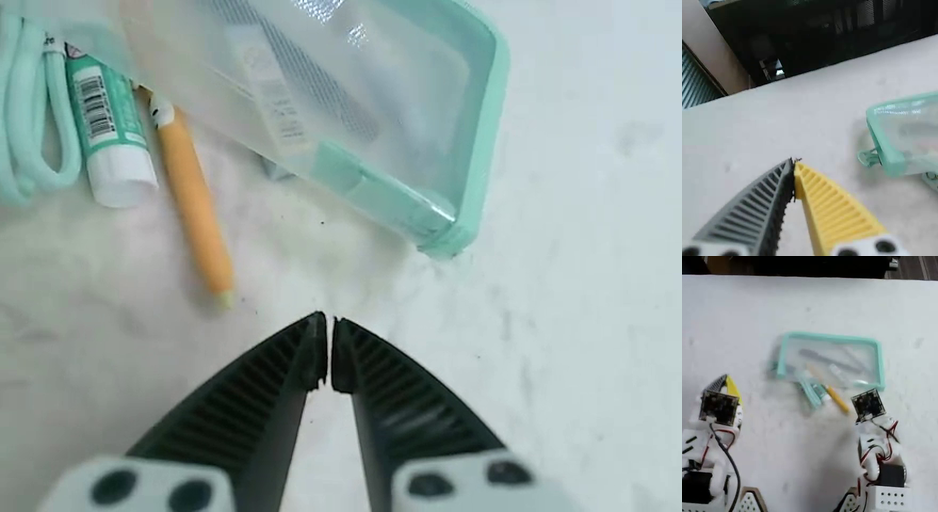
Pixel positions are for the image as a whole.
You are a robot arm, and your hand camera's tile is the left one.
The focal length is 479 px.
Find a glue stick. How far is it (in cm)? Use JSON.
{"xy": [102, 123], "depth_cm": 14.8}
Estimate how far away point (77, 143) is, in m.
0.150
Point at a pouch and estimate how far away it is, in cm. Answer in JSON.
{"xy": [485, 119], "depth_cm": 18.6}
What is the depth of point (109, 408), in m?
0.138
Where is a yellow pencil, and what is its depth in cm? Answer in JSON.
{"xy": [194, 208], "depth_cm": 16.0}
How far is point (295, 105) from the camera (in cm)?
18.1
